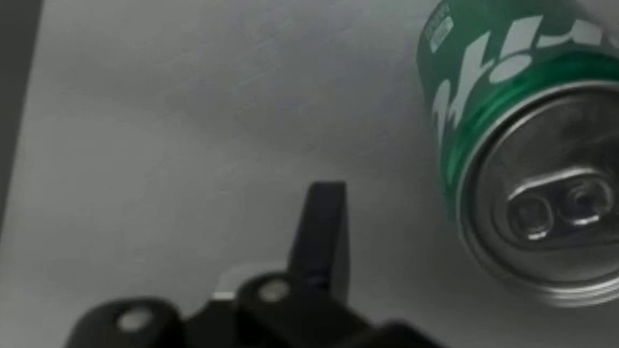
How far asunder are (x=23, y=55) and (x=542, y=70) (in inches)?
6.91

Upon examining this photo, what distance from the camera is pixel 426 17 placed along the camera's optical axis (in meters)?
0.25

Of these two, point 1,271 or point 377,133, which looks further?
point 1,271

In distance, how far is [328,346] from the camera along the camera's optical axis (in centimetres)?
9.9

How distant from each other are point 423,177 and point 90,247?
12.3 centimetres

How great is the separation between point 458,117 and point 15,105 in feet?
0.53

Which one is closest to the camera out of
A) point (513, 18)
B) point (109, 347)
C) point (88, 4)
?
point (109, 347)

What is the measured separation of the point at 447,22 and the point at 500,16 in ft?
0.09

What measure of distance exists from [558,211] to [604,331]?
0.16m

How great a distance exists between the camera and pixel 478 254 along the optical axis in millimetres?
170

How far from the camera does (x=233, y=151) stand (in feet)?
0.91

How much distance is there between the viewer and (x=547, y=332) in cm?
30.3

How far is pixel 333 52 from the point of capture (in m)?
0.26

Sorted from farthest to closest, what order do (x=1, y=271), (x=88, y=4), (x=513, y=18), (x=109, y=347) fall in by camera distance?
(x=1, y=271)
(x=88, y=4)
(x=513, y=18)
(x=109, y=347)

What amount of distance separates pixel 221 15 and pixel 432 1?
68 mm

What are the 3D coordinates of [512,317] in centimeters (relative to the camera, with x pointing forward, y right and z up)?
(30.1, 7.9, -5.6)

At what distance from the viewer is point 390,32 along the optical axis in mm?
254

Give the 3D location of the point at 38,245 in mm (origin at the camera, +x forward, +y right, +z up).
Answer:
(298, -95, -25)

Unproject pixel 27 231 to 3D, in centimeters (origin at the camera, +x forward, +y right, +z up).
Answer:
(29.6, -9.8, -2.0)

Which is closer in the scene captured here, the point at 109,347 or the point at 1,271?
the point at 109,347

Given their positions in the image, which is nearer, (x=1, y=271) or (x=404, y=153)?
(x=404, y=153)

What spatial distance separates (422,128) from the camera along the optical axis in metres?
0.27

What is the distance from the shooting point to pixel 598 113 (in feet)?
0.50
